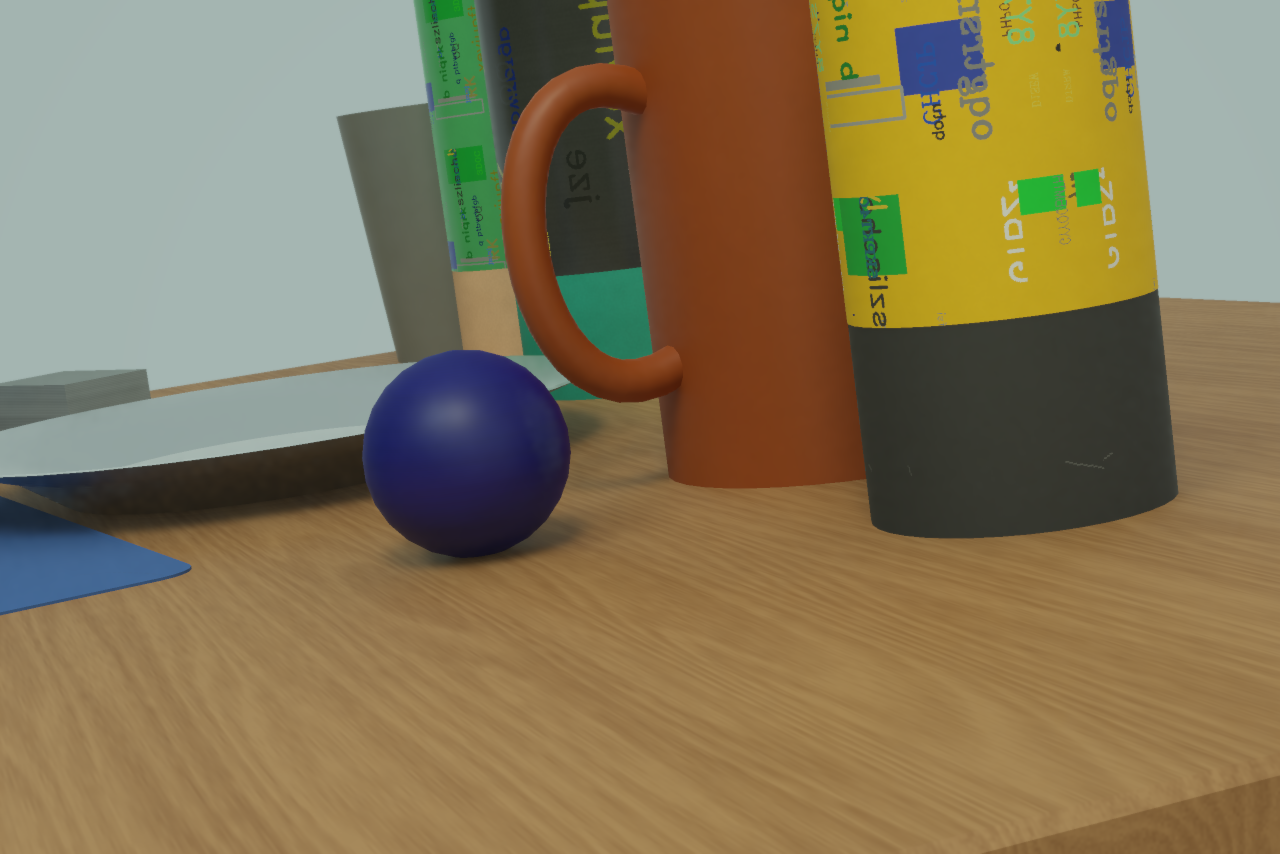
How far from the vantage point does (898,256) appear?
1.348ft

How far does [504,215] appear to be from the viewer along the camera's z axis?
1.613 feet

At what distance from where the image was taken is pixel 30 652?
1.386 ft

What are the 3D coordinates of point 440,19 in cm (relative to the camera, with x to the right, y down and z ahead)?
(-7.1, -14.4, 78.8)

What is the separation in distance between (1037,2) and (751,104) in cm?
9.8

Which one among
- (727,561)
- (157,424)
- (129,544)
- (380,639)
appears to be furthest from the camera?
(157,424)

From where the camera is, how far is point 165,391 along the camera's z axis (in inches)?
36.83

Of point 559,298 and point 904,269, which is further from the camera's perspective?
point 559,298

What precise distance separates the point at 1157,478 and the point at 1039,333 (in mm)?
39

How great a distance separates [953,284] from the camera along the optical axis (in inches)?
15.96

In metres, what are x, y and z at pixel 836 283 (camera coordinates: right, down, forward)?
(0.043, -0.031, 0.486)

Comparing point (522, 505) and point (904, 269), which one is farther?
point (522, 505)

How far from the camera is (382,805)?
0.29 meters

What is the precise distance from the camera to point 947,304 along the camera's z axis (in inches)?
16.01

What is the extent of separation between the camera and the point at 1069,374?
0.41 metres

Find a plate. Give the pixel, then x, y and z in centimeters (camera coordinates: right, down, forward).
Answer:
[207,435], at (-13.3, 0.3, 68.2)

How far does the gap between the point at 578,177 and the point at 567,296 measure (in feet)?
0.12

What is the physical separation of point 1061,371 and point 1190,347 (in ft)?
0.82
